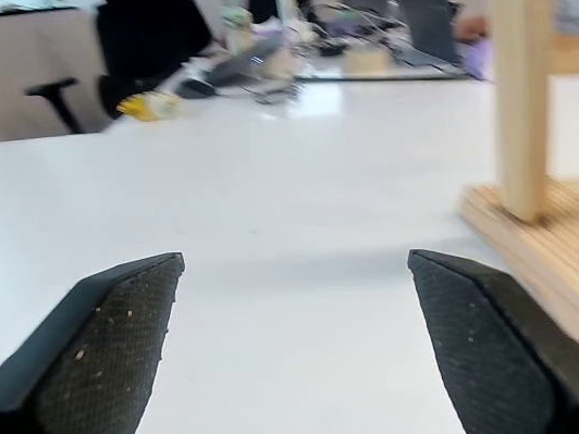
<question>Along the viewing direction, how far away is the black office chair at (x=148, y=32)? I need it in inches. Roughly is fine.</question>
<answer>59 inches.</answer>
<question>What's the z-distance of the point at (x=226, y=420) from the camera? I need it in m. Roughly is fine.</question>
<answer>0.16 meters.</answer>
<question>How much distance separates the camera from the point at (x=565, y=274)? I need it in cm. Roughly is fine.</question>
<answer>20 centimeters.</answer>
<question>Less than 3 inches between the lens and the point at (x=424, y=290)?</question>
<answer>Nope.</answer>
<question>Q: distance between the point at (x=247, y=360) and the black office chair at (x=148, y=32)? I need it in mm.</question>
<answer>1682 millimeters.</answer>
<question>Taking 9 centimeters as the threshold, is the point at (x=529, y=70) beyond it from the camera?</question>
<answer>Yep.</answer>
